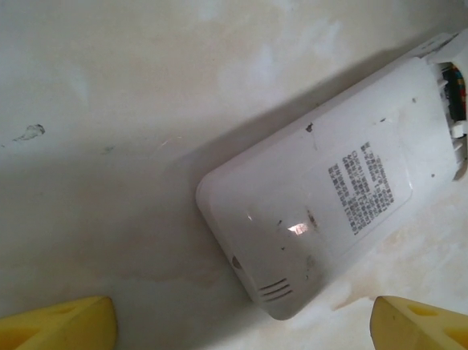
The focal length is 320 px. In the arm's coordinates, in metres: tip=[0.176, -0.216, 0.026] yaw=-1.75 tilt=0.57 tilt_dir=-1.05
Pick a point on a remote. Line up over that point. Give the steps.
Remote: pixel (325, 192)
Going straight down, the gripper lands at: (223, 291)
Offset right in the image ≈ 0.026 m
Offset up in the image ≈ 0.035 m
Image right, in the arm's axes = (cos(yaw), sin(yaw)) = (cos(-1.75), sin(-1.75)) = (-0.178, -0.984)
Image up, in the arm's axes = (-sin(yaw), cos(yaw)) = (0.984, -0.178)
Move = offset right · image right + offset up · image up = 0.026 · (-0.178, -0.984) + 0.035 · (0.984, -0.178) = (0.030, -0.032) m
New position = tip + move = (0.176, -0.216) + (0.030, -0.032) = (0.206, -0.248) m
Distance to move = √(0.030² + (-0.032)²) = 0.044 m
Already lined up (within 0.02 m)? 0.044 ≥ 0.02, so no
